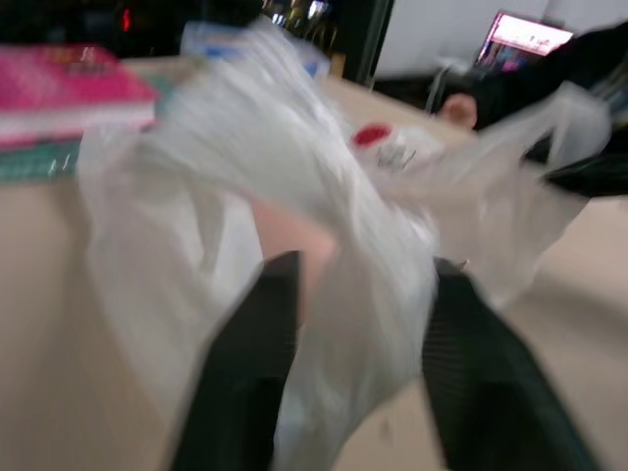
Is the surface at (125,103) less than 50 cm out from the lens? Yep.
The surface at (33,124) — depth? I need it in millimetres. Roughly 292 mm.
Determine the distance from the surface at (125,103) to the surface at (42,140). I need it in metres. Roughly 0.070 m.
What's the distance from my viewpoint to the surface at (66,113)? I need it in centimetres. Roughly 30.2 cm.
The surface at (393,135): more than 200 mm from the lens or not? Yep.
